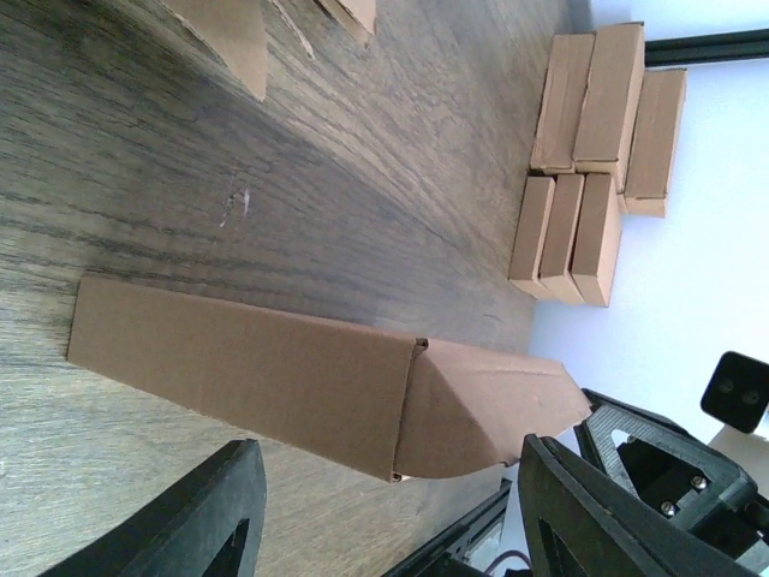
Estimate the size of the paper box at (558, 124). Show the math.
True span ~ 18.5 cm
Opposite edges: (551, 173), (572, 35)
Apparent span = sqrt((572 - 551)**2 + (173 - 35)**2) = 140 px
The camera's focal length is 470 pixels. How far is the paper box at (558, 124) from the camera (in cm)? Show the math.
Distance from the camera = focal length * true span / apparent span = 470 * 18.5 / 140 = 62.1 cm
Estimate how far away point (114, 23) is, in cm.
16.0
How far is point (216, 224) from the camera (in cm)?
20.9
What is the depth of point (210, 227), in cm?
20.6
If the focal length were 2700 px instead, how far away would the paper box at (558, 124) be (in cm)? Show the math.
Distance from the camera = focal length * true span / apparent span = 2700 * 18.5 / 140 = 356.8 cm
